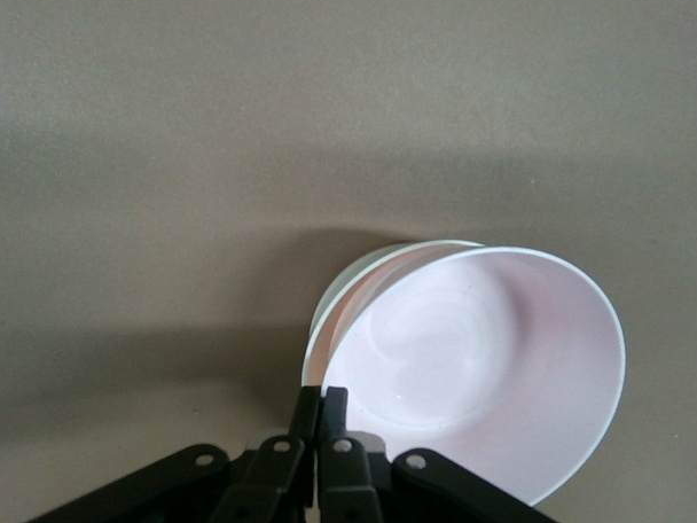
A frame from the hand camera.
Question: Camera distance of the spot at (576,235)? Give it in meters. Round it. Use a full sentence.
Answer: Measured from the camera, the spot at (576,235) is 0.23 metres away.

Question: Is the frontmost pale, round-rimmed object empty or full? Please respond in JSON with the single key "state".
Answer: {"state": "empty"}

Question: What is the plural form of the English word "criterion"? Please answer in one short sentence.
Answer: The plural form of "criterion" is "criteria".

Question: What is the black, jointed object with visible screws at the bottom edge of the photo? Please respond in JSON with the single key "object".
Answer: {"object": "gripper"}

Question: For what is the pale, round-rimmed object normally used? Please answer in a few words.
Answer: Holding food or drink

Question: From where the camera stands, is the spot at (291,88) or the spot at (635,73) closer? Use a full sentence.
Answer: Comparing how far the spot at (291,88) and the spot at (635,73) are from the camera, the nearer is the spot at (291,88).

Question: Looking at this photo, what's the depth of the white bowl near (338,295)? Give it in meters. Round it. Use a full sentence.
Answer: The white bowl near (338,295) lies at roughly 0.18 metres from the camera.

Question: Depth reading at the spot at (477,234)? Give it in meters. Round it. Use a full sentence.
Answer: The distance from the camera to the spot at (477,234) is 0.22 metres.

